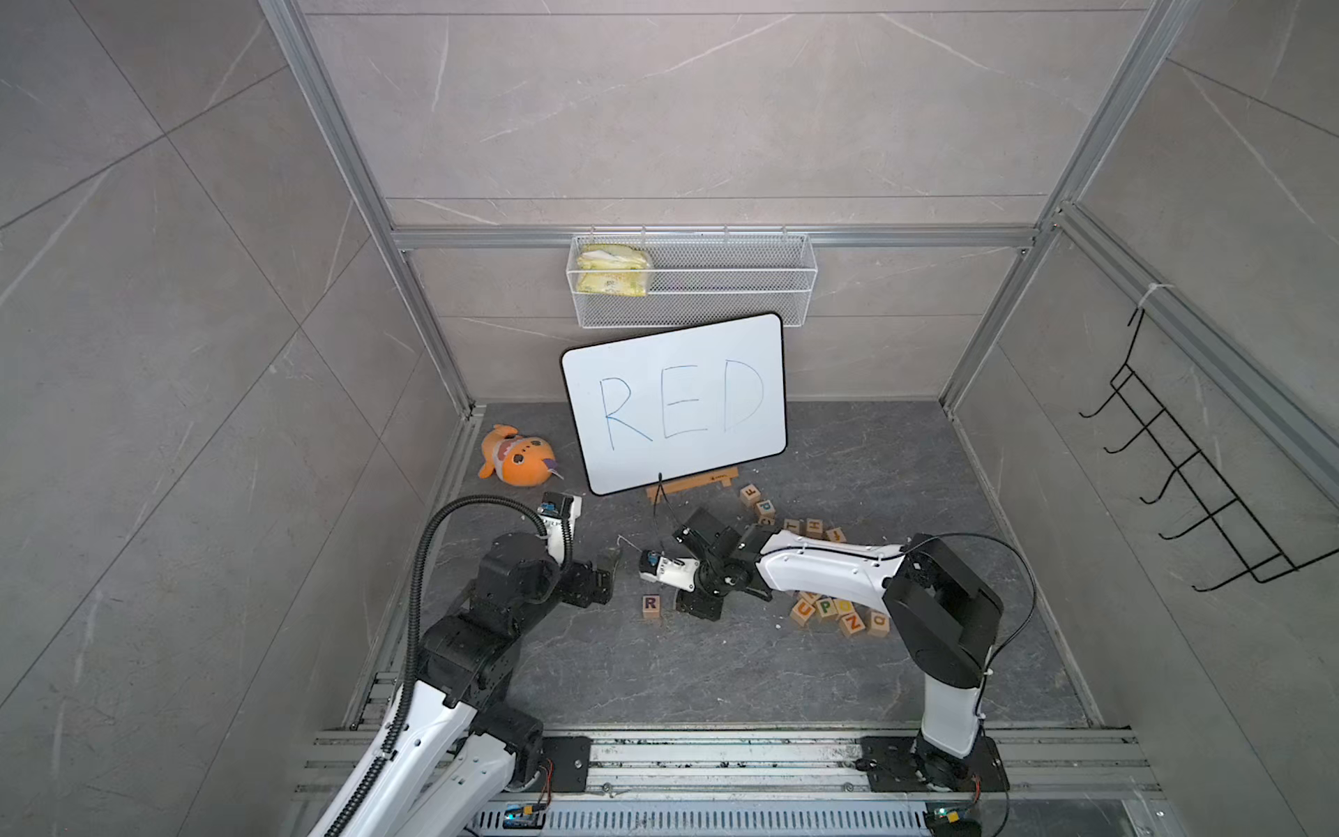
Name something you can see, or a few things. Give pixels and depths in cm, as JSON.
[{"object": "wooden block purple R", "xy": [653, 605], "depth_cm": 88.2}, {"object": "orange plush toy", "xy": [522, 461], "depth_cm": 101.5}, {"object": "metal base rail", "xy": [582, 773], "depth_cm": 74.5}, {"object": "wooden easel stand", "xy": [725, 478], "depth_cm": 103.8}, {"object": "white dry-erase board", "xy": [657, 407], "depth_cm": 95.3}, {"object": "wooden block letter U", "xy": [803, 611], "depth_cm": 87.5}]
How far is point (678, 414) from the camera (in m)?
0.973
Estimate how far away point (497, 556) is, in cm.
52.5
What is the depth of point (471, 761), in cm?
60.6
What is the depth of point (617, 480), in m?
0.989
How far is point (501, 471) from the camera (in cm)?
102.2
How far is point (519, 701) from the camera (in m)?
0.814
